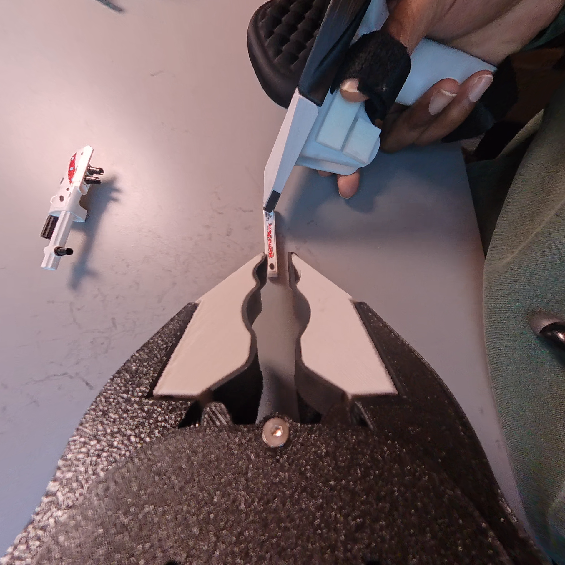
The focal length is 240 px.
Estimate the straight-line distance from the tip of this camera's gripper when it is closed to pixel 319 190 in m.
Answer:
0.07

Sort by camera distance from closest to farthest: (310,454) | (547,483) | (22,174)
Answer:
(310,454)
(547,483)
(22,174)

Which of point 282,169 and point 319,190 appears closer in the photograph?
point 282,169

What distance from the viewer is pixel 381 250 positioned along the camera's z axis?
0.573 ft

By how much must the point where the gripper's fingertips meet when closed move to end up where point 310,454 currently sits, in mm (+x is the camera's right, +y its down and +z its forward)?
(6, 50, -104)

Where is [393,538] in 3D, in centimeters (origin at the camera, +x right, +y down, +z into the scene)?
(1.8, 4.2, 3.9)

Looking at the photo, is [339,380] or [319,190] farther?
[319,190]

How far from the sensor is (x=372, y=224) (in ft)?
0.59

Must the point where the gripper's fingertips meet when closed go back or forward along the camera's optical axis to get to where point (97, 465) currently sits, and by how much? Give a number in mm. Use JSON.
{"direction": "back", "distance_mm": 103}

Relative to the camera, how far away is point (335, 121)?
135mm

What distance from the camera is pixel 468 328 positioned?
0.16 meters

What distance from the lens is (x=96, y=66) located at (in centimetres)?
21.6

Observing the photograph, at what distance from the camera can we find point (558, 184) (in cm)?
12.9

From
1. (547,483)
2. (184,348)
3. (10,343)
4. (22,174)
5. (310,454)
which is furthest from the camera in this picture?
(22,174)

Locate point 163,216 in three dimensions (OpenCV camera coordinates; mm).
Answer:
(-89, -50, 178)

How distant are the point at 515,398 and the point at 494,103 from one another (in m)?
0.18

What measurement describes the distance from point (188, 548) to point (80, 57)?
1.154 feet

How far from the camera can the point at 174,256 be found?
0.17 metres

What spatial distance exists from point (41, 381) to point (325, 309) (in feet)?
0.59

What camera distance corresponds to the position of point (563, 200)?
0.404 ft

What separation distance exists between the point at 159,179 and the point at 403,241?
19.4 cm

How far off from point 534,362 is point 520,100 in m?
0.32

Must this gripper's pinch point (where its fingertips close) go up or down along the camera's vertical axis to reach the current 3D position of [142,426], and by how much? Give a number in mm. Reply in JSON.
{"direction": "down", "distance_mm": 49}

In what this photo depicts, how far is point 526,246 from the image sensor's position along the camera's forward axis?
0.14 m

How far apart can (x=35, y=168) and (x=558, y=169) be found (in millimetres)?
352

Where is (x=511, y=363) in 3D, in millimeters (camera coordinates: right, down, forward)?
(135, 48, 139)

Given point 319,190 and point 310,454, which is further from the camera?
point 319,190
